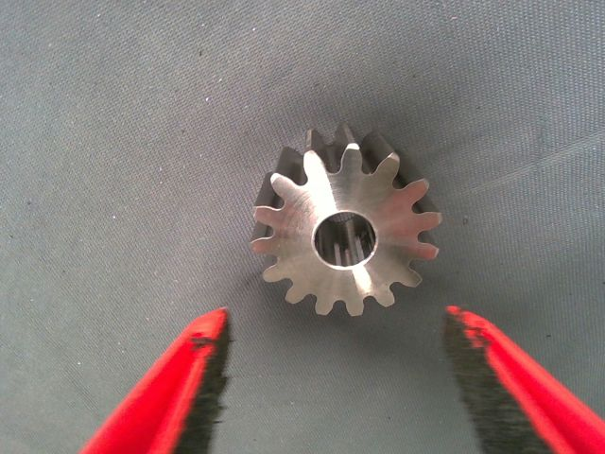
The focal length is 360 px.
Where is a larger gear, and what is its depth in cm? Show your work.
Position in the image: (345, 227)
Edges: (278, 165), (401, 283)
Span in pixels = √((401 - 278)² + (283 - 165)²) = 170 px
True span ≈ 4.7 cm
Depth = focal length · true span / span in pixels = 360 · 4.7 / 170 = 10.0 cm
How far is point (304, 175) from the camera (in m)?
0.10
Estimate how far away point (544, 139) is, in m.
0.11
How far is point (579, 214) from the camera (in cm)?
12.1
